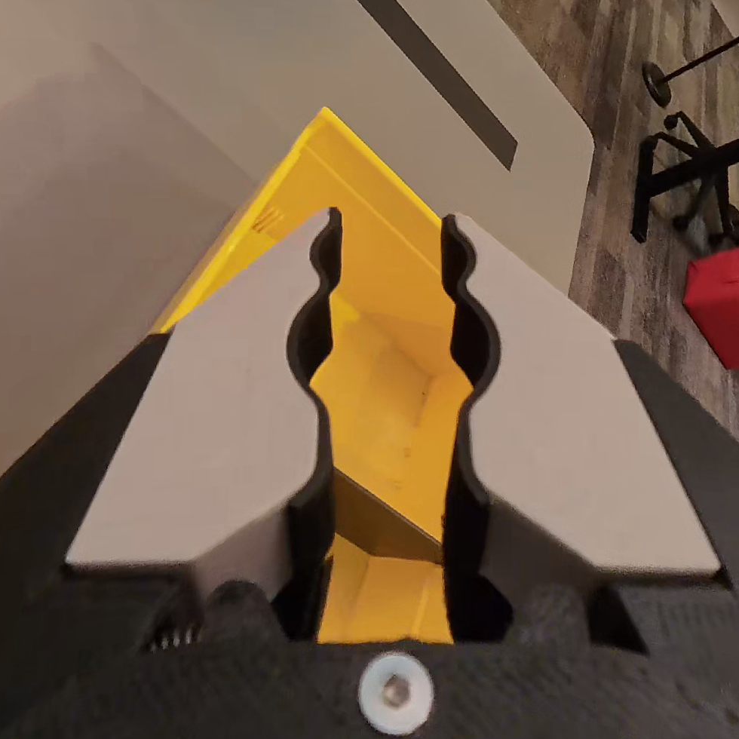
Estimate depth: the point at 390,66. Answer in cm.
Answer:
Somewhere near 49.1 cm.
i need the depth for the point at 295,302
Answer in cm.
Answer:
Roughly 10.1 cm.
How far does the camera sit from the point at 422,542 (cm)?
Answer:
Somewhere near 32.5 cm.
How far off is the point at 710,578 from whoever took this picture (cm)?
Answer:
That's 6.6 cm.
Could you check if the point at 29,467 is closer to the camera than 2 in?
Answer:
No
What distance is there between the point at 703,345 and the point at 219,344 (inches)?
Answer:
Close to 110.5 in.
